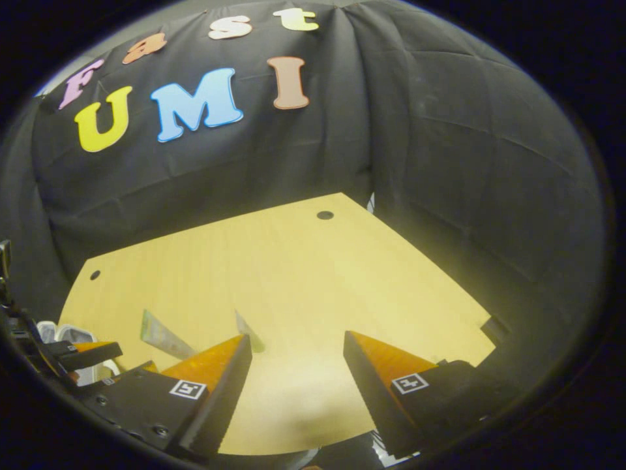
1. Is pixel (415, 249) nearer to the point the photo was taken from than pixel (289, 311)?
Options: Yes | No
No
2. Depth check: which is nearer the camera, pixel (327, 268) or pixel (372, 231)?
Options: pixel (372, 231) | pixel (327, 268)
pixel (327, 268)
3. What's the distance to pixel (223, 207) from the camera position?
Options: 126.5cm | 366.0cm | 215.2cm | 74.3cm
74.3cm
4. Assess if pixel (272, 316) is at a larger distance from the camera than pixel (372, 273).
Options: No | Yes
No
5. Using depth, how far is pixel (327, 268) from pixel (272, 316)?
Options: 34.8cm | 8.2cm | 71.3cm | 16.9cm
16.9cm
